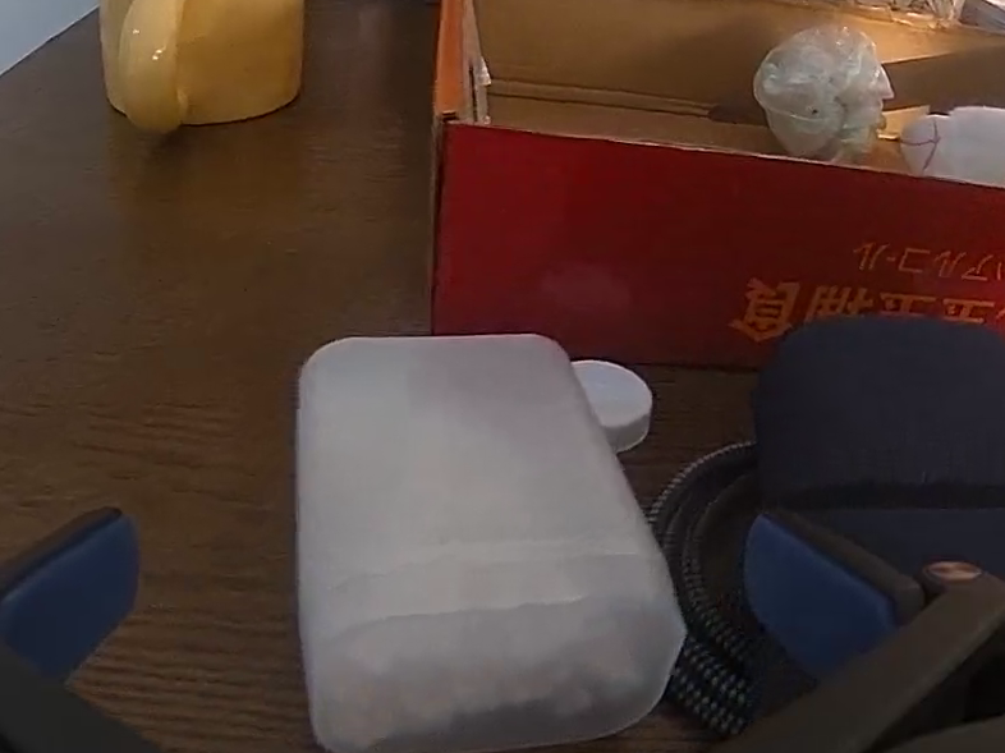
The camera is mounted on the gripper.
Of the red cardboard box at pixel x=624, y=209 and the translucent white plastic container at pixel x=489, y=596, the camera is closer to the translucent white plastic container.
The segment joining the yellow mug at pixel x=205, y=7 and the translucent white plastic container at pixel x=489, y=596 has a length of 12.0 inches.
The translucent white plastic container at pixel x=489, y=596 is approximately 2.4 inches in width.
